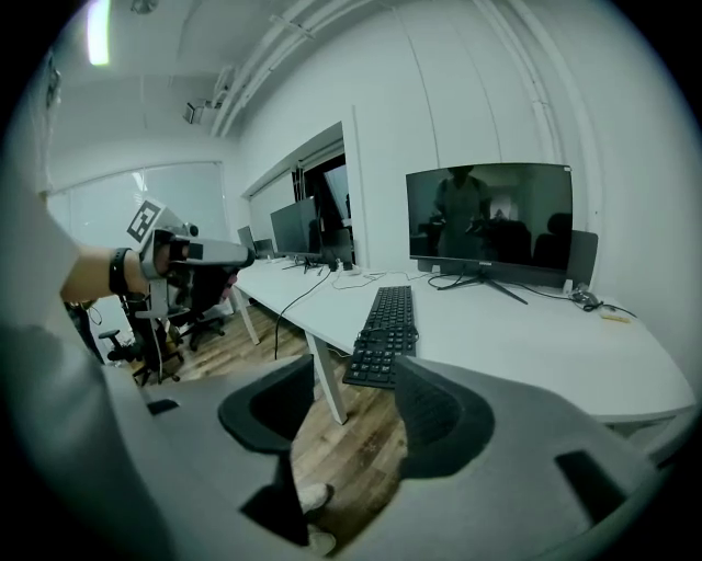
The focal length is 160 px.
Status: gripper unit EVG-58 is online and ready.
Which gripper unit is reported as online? The gripper unit reported as online is EVG-58.
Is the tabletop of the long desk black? No, the desk's tabletop is white.
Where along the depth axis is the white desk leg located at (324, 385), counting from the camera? 65.7 centimeters
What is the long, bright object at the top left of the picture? A ceiling light.
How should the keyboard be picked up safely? Grip it firmly by its narrow sides near the middle, avoiding pressing the keys, and keep it level as you lift.
